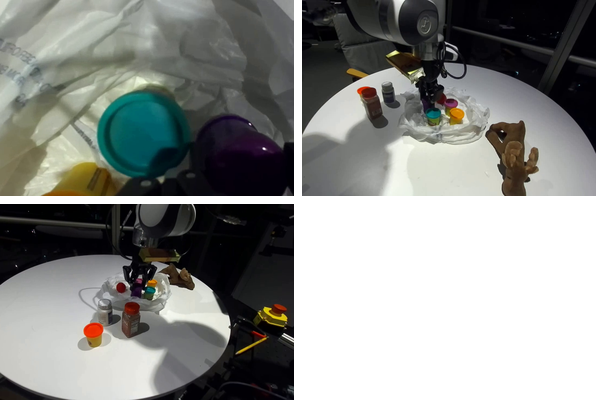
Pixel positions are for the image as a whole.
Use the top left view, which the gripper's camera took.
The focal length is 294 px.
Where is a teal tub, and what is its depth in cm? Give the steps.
Location: (144, 134)
Edges: (105, 159), (182, 109)
Apparent size = √((182 − 105)² + (159 − 109)²) = 92 px
Real size ≈ 5.0 cm
Distance = focal length × real size ÷ apparent size = 294 × 5.0 ÷ 92 = 16.0 cm
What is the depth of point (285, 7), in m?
0.196
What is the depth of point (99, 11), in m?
0.154
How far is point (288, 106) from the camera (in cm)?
17.7
